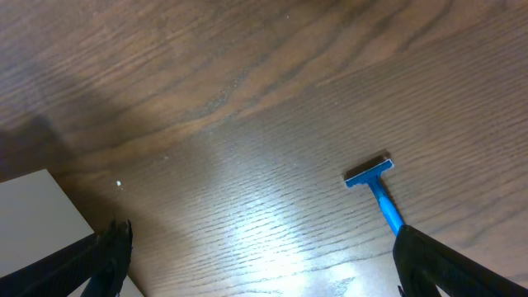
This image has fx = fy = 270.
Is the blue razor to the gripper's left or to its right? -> Right
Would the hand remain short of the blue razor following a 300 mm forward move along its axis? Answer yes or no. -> No
